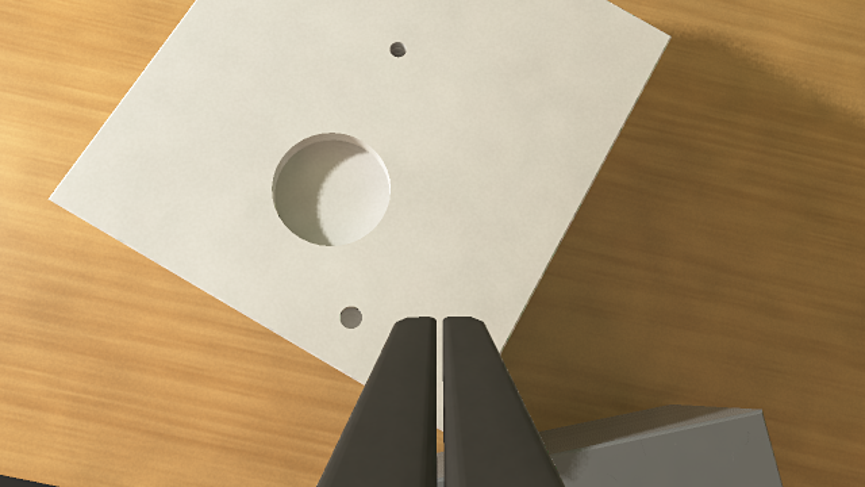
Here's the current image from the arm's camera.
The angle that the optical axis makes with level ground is 77 degrees.
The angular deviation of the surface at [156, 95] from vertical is 90 degrees.
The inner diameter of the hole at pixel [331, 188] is 3 cm.
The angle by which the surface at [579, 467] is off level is 0 degrees.
